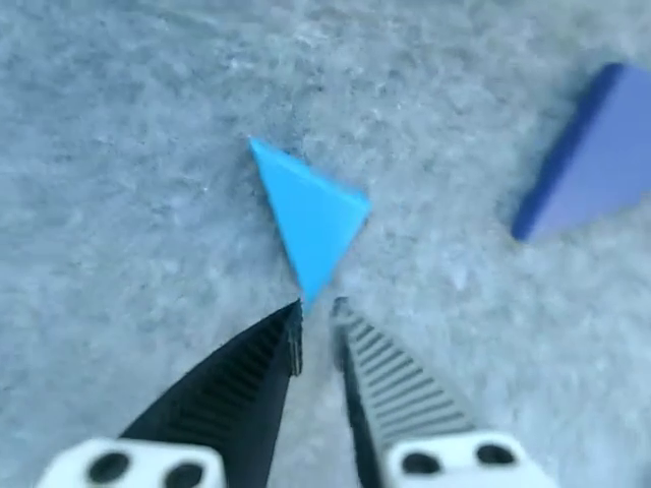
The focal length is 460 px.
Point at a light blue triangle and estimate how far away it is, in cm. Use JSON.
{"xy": [310, 216], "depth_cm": 12.0}
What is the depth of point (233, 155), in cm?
12.2
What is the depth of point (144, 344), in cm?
14.3
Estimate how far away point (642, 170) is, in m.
0.11
